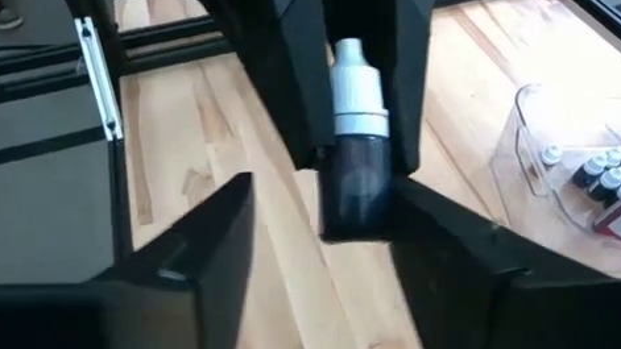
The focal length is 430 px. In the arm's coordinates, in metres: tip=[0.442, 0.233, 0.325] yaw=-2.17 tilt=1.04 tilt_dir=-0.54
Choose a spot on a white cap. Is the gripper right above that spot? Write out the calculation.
White cap: pixel (357, 84)
Going straight down, the gripper lands at: (328, 194)
Error right in the image ≈ 0.008 m
Error up in the image ≈ 0.014 m
Image right, in the arm's axes = (cos(yaw), sin(yaw)) = (cos(-2.17), sin(-2.17)) = (-0.564, -0.826)
Image up, in the arm's axes = (-sin(yaw), cos(yaw)) = (0.826, -0.564)
Move = error right · image right + error up · image up = 0.008 · (-0.564, -0.826) + 0.014 · (0.826, -0.564) = (0.007, -0.015) m
New position = tip + move = (0.442, 0.233) + (0.007, -0.015) = (0.449, 0.218) m
Length of the move = √(0.007² + (-0.015)²) = 0.017 m
Lined up (within 0.02 m)? 0.017 < 0.02, so yes
